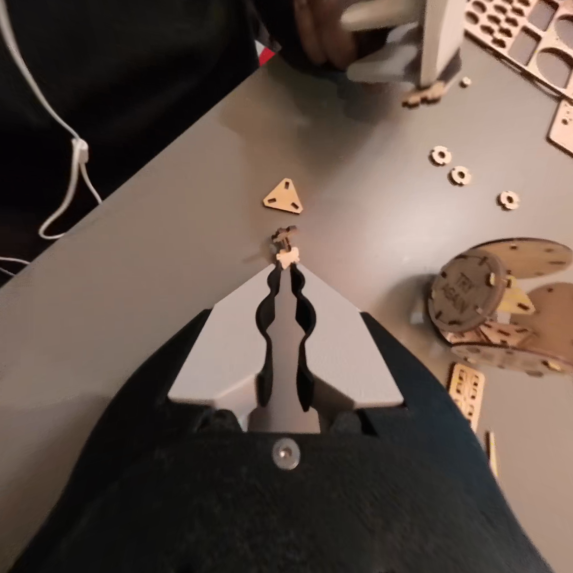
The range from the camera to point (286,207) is 18.1 centimetres.
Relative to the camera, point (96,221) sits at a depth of 16.4 centimetres.
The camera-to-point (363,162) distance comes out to 20.1 centimetres.
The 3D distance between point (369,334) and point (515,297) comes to 14.9 centimetres.
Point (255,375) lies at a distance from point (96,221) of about 16.6 centimetres.
